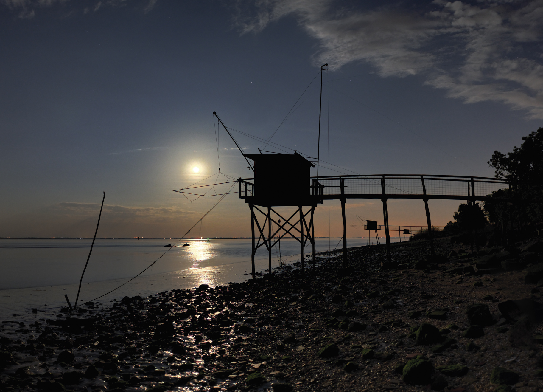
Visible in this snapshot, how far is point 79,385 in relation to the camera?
834 cm

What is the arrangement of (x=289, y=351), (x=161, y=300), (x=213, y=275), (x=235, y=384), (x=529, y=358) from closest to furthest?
(x=529, y=358) < (x=235, y=384) < (x=289, y=351) < (x=161, y=300) < (x=213, y=275)

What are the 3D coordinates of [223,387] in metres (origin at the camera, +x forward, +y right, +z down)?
(8.00, -1.19, 4.73)

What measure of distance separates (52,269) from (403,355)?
4680 centimetres

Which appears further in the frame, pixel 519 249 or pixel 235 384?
pixel 519 249

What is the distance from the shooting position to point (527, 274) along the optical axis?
35.1ft

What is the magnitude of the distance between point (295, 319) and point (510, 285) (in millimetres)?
7467

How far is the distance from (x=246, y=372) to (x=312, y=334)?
2.84 m

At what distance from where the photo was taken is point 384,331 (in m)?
9.62

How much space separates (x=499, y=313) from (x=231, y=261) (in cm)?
4616

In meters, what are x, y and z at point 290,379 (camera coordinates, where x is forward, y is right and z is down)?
(8.05, 0.47, 4.54)

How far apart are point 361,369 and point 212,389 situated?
367 cm

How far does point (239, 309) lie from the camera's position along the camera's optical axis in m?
15.9

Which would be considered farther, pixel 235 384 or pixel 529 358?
pixel 235 384

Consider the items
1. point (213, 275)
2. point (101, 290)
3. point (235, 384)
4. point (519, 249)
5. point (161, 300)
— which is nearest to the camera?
point (235, 384)

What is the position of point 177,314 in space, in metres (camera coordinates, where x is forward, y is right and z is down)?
(15.77, -4.56, 5.76)

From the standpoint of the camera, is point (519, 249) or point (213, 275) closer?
point (519, 249)

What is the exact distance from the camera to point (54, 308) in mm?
18844

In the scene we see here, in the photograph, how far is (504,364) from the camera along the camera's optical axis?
6.76 meters

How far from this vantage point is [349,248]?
250 ft

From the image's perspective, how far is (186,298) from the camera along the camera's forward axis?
811 inches

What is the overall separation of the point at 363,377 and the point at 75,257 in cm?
7058

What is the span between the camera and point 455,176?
21.2 m
